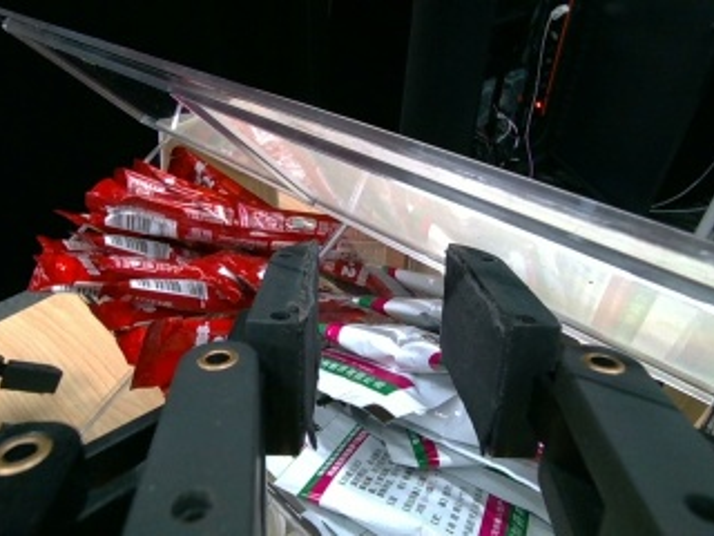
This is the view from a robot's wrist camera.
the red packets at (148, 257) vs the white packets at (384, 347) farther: The red packets
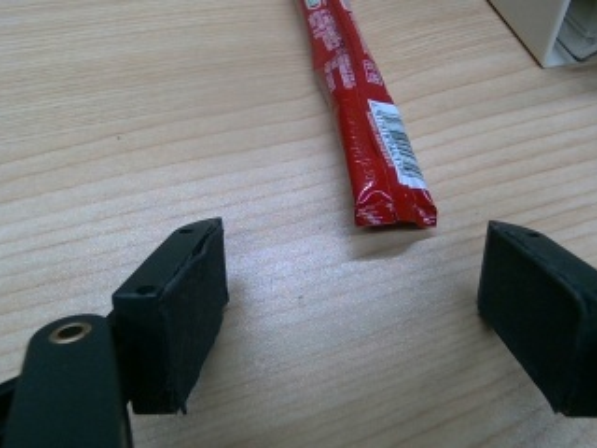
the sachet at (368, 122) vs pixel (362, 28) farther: Pixel (362, 28)
